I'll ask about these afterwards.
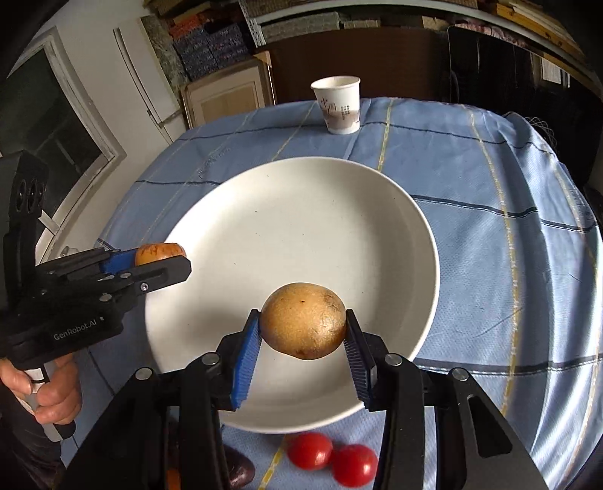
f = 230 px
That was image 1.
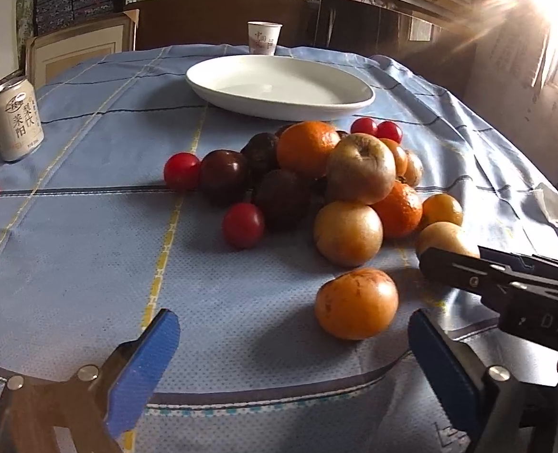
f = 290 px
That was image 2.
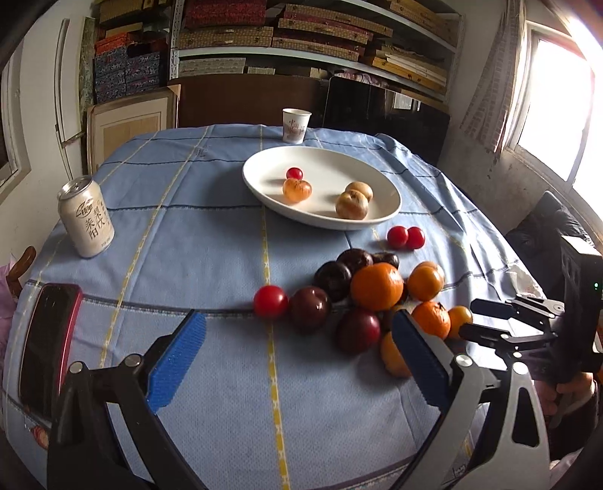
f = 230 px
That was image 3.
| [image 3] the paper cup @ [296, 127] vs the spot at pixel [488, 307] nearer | the spot at pixel [488, 307] |
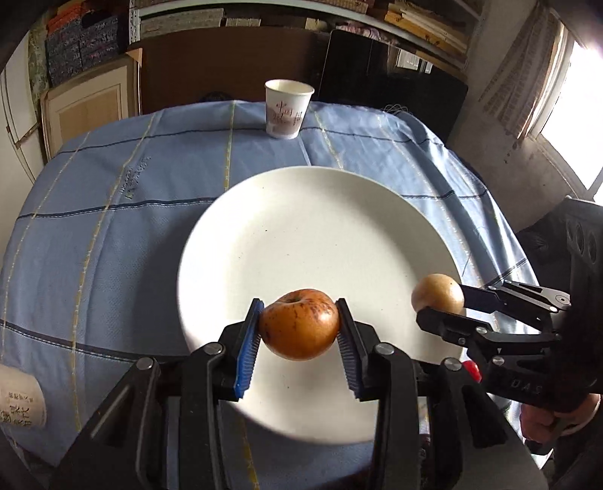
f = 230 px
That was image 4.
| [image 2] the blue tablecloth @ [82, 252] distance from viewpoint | 16.2 cm |
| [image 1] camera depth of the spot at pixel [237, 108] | 105.9 cm |
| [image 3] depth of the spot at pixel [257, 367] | 16.6 cm |
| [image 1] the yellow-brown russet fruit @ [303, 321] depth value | 10.2 cm |
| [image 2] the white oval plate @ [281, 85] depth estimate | 40.8 cm |
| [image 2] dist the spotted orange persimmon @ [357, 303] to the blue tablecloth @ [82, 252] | 16.9 cm |
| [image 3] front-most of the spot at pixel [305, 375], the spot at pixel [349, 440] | the spot at pixel [349, 440] |
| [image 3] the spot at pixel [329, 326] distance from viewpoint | 20.4 cm |
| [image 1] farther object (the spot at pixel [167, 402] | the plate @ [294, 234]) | the plate @ [294, 234] |
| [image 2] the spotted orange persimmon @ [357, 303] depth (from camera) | 11.5 cm |
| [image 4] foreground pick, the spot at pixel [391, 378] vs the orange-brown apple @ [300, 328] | the spot at pixel [391, 378] |
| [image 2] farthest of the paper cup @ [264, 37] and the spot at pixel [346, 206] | the paper cup @ [264, 37] |
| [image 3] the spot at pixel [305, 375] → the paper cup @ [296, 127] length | 52.8 cm |
